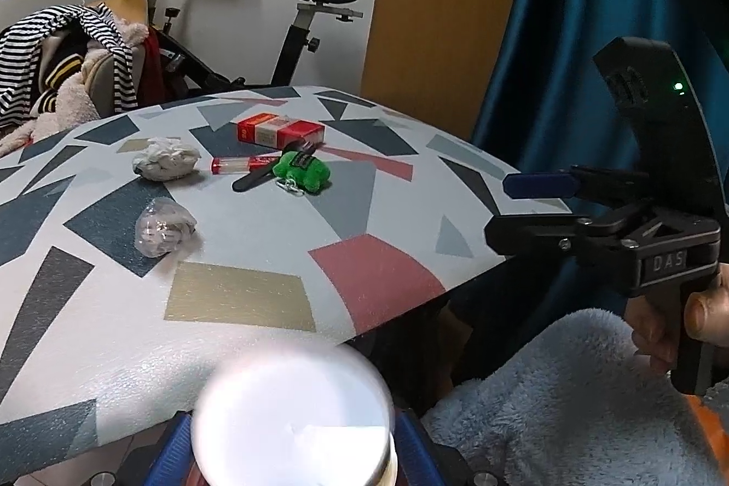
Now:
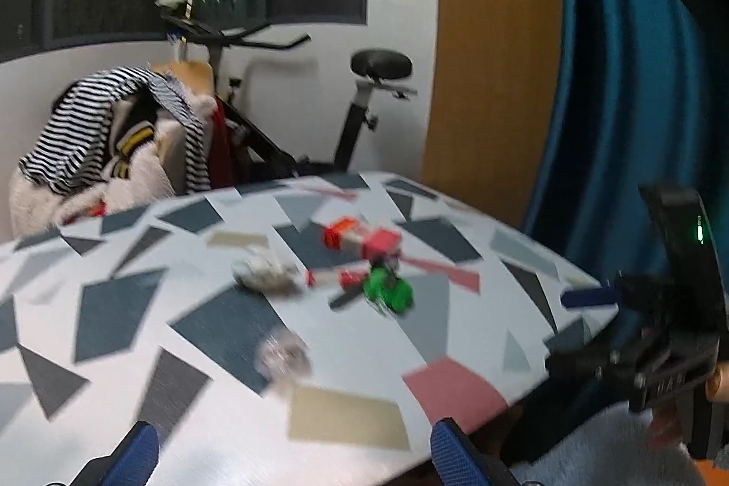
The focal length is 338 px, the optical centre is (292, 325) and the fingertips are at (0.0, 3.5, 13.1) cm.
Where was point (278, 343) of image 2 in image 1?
[157, 216]
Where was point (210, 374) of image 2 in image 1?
[95, 263]
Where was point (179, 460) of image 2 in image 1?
[49, 353]
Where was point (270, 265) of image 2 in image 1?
[167, 149]
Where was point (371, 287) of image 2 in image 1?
[281, 167]
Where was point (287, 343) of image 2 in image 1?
[171, 218]
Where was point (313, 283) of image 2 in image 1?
[219, 170]
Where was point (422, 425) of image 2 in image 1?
[332, 303]
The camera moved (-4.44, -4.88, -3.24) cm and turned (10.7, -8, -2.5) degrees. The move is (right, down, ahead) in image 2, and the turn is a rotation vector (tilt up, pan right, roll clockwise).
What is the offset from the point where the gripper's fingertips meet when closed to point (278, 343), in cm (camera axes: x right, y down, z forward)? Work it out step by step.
Match in image 1: (157, 216)
Lens distortion: too large to triangulate
Depth by eye ≈ 25.3 cm
Right of the camera = (x - centre x) × depth / focal length = (278 - 292) × 25.3 / 338 = -1.0 cm
Down from the camera = (y - centre y) × depth / focal length = (343 - 325) × 25.3 / 338 = 1.3 cm
From the fingertips = (right, down, depth) - fingertips = (-1.0, 1.3, 25.3) - (0.0, 3.5, 13.1) = (-1.0, -2.2, 12.2) cm
If I closed now, would that point be between the fingertips? no
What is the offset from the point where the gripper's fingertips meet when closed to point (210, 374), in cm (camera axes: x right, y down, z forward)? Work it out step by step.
Match in image 1: (95, 263)
Lens distortion: too large to triangulate
Depth by eye ≈ 26.7 cm
Right of the camera ≈ -6.6 cm
Down from the camera ≈ 4.0 cm
From the fingertips = (right, down, depth) - fingertips = (-6.6, 4.0, 26.7) - (0.0, 3.5, 13.1) = (-6.6, 0.5, 13.6) cm
If I closed now, would that point be between the fingertips? no
